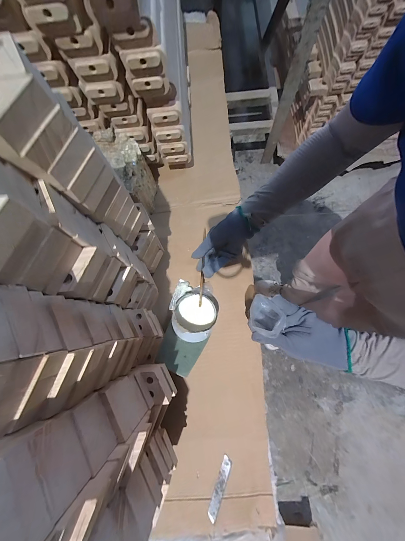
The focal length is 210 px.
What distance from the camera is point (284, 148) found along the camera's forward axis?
48.91 inches

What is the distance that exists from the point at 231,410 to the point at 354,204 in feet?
4.580

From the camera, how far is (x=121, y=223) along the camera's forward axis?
280mm

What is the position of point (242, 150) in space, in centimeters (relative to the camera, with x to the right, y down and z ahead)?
(26.9, -80.3, 138.9)

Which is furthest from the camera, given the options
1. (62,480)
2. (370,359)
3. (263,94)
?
(263,94)

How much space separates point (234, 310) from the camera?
1.460 ft

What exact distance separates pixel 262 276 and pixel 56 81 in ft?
3.578

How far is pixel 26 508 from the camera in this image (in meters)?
0.105

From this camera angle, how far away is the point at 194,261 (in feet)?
1.532

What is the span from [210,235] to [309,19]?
0.869 metres

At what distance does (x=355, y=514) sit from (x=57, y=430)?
1460 mm

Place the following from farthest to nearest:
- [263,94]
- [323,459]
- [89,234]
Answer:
[263,94]
[323,459]
[89,234]

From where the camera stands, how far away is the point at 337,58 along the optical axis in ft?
2.663

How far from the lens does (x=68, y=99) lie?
338 millimetres

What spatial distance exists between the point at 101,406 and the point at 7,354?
4.70 inches

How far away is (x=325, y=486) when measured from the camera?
96.1cm

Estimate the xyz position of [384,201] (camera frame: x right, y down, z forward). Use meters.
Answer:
(0.361, -0.137, 0.410)

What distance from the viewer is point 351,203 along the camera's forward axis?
126.7 cm

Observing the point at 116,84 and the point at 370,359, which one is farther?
the point at 116,84

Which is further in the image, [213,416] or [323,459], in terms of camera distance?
[323,459]

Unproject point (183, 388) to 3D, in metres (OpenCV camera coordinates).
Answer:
(-0.038, 0.233, 0.411)

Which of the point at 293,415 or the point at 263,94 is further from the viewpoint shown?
the point at 263,94

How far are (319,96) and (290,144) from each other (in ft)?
1.013
